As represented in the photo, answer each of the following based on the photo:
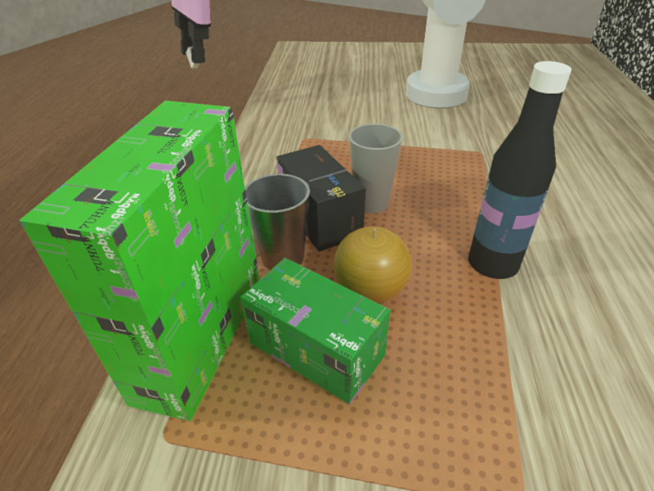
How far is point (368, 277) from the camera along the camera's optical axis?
0.455 m

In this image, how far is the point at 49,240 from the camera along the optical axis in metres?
0.280

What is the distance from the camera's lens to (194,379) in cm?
39.6

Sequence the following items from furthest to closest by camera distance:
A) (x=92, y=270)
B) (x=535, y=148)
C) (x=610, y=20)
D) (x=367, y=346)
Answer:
(x=610, y=20) > (x=535, y=148) > (x=367, y=346) > (x=92, y=270)

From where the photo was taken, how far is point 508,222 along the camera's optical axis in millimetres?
476

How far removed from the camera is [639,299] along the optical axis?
50.3cm

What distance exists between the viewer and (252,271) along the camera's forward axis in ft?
1.630

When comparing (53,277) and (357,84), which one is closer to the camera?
(53,277)

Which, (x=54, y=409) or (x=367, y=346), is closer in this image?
(x=367, y=346)

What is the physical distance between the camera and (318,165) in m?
0.579

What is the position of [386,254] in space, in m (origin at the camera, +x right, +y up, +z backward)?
(0.059, -0.009, -0.457)

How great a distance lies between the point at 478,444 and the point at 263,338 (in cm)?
21.1

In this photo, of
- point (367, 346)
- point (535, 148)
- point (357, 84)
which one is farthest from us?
point (357, 84)

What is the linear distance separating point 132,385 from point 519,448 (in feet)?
1.075

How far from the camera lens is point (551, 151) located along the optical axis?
0.433 m

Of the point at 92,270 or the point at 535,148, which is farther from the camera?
the point at 535,148

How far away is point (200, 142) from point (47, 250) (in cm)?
12.8

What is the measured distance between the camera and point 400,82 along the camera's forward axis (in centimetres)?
97.5

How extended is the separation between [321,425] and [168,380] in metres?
0.135

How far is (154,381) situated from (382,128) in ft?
1.343

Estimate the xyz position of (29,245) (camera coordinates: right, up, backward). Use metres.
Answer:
(-1.023, -0.001, -1.575)

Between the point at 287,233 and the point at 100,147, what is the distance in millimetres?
1925

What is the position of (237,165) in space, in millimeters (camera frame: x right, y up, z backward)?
(-82, 73, -418)
